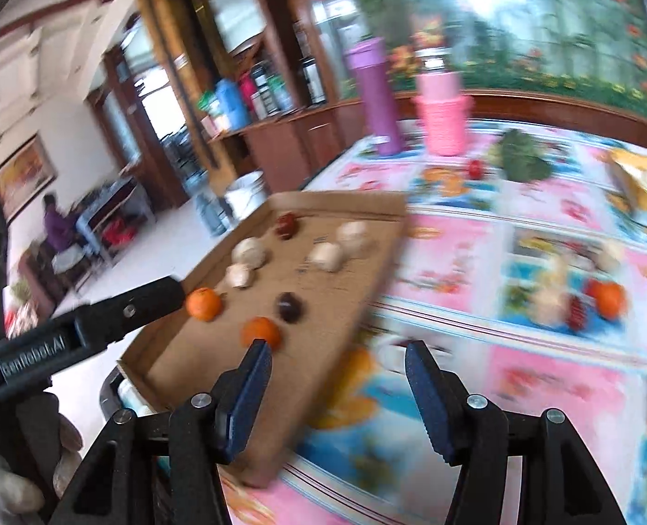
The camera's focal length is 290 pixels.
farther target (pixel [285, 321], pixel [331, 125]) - pixel [331, 125]
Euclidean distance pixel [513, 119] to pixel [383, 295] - 120.7 cm
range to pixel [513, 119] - 91.1 cm
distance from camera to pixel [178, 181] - 337.7 cm
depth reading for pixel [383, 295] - 24.5 cm
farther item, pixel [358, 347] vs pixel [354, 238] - pixel [354, 238]
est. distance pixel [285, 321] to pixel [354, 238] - 10.3 cm
